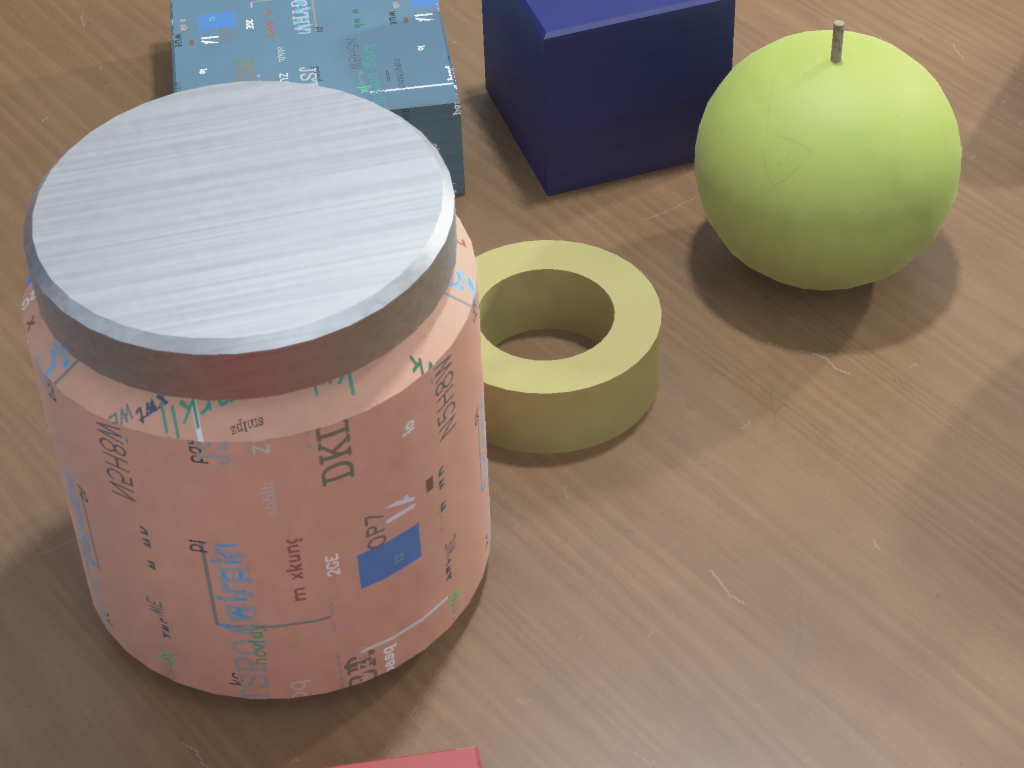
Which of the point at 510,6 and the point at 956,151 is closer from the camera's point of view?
the point at 956,151

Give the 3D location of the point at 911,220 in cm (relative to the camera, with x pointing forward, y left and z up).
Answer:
(49.4, -9.3, 3.8)

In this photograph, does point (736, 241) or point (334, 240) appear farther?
point (736, 241)

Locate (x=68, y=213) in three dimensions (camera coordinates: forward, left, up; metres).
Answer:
(0.397, 0.083, 0.032)

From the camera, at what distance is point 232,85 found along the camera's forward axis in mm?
426

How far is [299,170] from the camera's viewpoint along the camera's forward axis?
40.5 cm

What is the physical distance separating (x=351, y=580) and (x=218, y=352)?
0.063 m

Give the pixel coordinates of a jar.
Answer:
(263, 384)

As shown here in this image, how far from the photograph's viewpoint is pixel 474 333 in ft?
1.351

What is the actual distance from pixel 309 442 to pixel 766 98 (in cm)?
16.4

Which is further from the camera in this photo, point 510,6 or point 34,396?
point 510,6

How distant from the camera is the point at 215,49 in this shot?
0.556 metres

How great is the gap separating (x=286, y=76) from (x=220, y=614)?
181 millimetres

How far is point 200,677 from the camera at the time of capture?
430 mm

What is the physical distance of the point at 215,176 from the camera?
1.326 ft

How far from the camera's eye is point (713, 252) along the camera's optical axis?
1.765ft

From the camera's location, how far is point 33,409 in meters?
0.504

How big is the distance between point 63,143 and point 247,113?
6.92 inches
